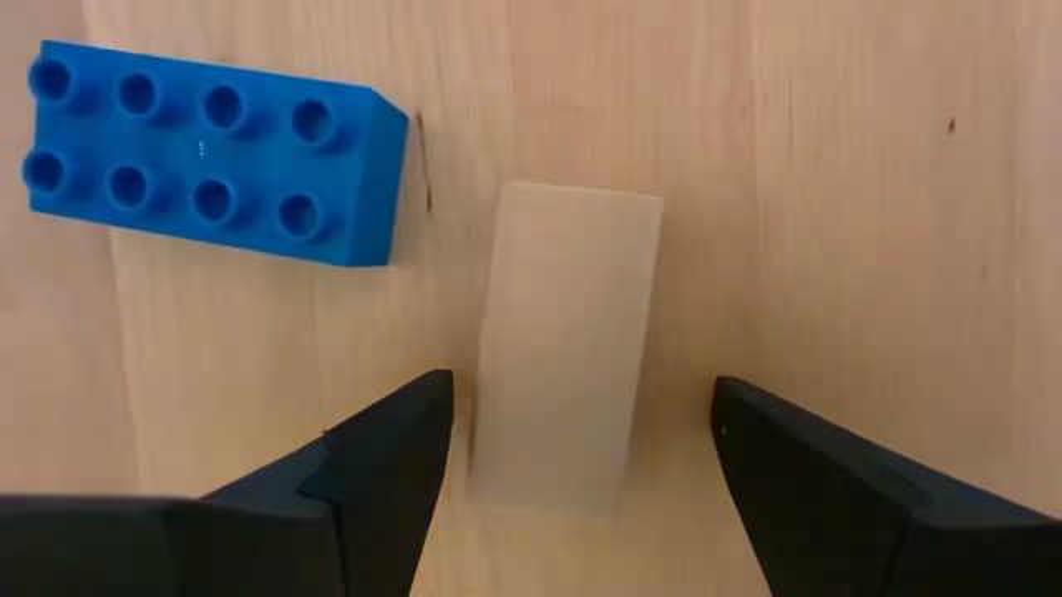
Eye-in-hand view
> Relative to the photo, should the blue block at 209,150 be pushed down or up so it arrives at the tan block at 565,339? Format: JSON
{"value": "down"}
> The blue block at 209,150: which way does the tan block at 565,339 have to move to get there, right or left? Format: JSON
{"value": "left"}
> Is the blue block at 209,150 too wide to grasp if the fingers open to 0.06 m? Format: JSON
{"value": false}
